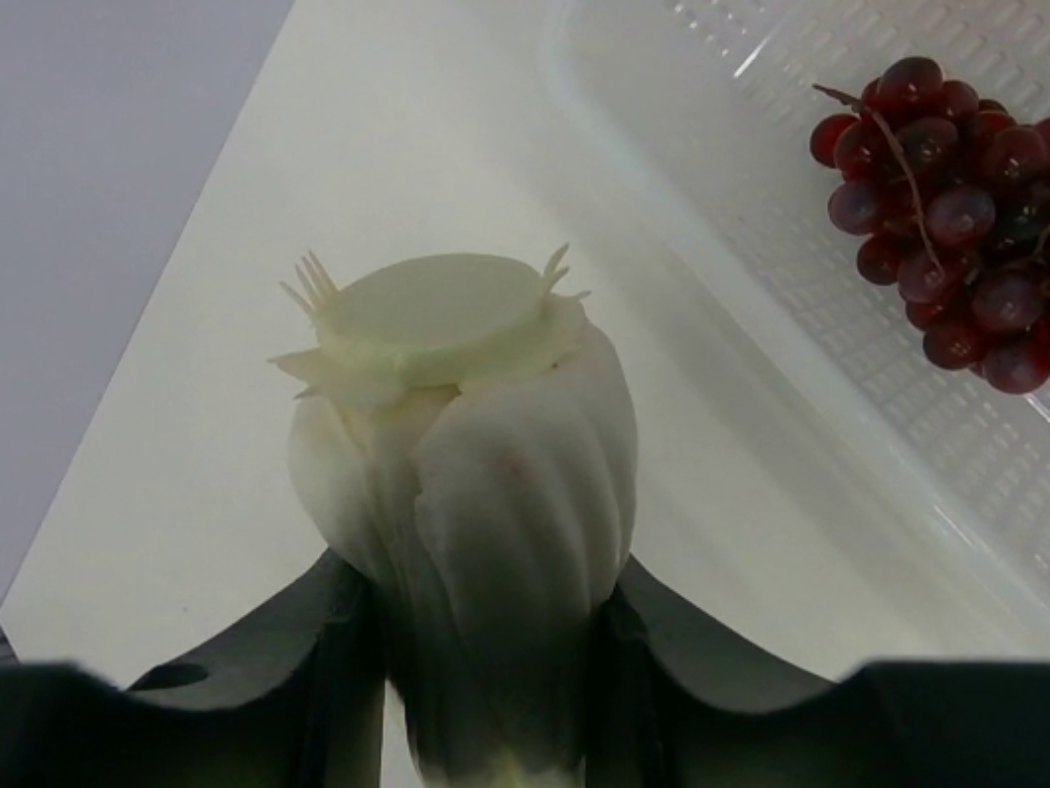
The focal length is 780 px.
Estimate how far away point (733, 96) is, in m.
0.348
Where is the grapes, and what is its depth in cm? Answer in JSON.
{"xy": [973, 227], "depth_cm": 25.4}
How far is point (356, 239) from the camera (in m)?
0.486
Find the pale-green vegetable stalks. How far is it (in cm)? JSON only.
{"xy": [469, 447], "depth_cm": 9.2}
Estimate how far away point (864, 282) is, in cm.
31.2
